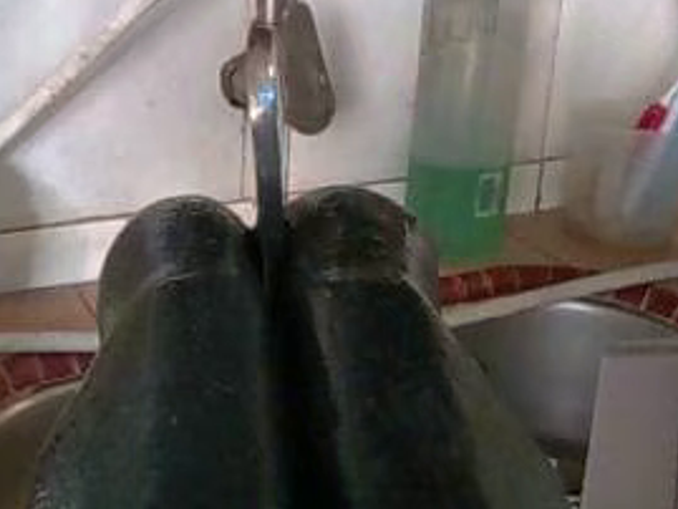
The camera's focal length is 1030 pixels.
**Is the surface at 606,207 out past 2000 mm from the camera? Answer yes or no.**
No

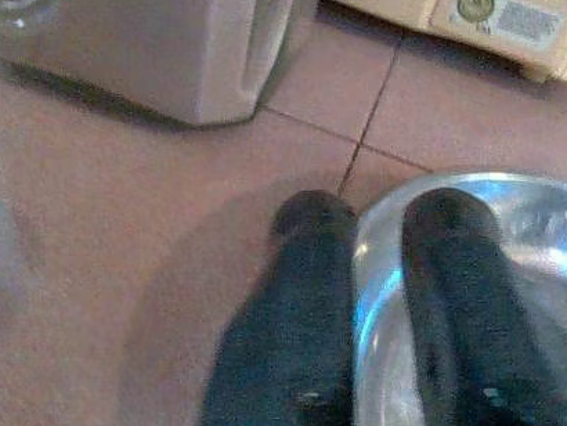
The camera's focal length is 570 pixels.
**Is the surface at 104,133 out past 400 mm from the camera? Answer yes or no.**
No

